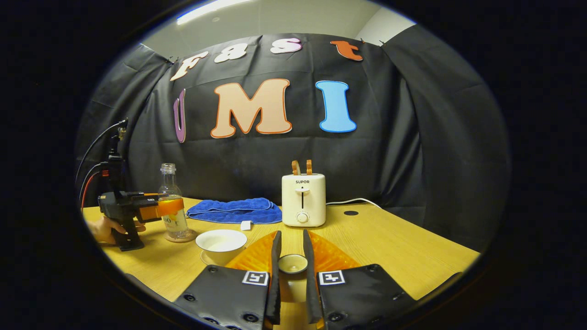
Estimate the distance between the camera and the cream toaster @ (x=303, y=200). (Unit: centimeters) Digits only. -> 39.5
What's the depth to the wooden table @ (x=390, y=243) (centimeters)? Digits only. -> 23.8
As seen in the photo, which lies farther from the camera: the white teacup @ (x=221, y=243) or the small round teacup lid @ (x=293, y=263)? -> white teacup
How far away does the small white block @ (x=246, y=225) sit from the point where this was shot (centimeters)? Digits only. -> 39.0
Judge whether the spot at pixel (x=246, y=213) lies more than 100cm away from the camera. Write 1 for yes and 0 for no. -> 0
